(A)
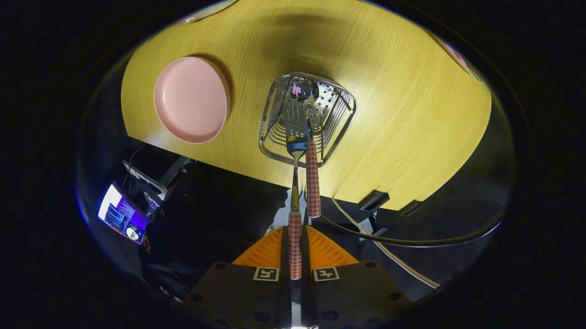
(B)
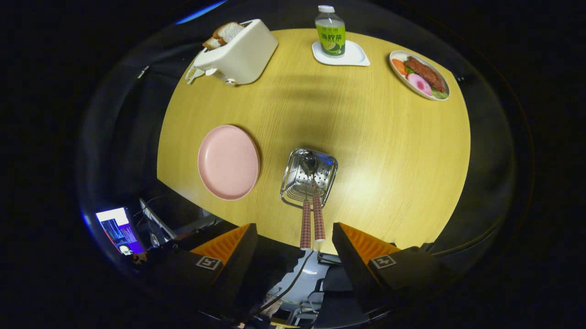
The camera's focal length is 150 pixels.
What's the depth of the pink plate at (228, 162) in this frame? 14.7 inches.
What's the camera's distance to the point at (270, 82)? 12.8 inches.
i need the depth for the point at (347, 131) 11.5 inches.
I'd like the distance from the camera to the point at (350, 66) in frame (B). 10.5 inches.
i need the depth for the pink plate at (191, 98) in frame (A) 8.0 inches.
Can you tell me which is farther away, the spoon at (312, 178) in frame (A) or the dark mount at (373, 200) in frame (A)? The dark mount.
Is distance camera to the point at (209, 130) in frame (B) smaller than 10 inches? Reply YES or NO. NO.
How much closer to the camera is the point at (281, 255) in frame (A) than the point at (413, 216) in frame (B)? 7.2 inches.
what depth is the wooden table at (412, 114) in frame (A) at 6.8 inches.
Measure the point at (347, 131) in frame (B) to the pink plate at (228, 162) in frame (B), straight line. 12.1 inches.
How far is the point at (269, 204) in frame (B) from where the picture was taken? 14.1 inches.
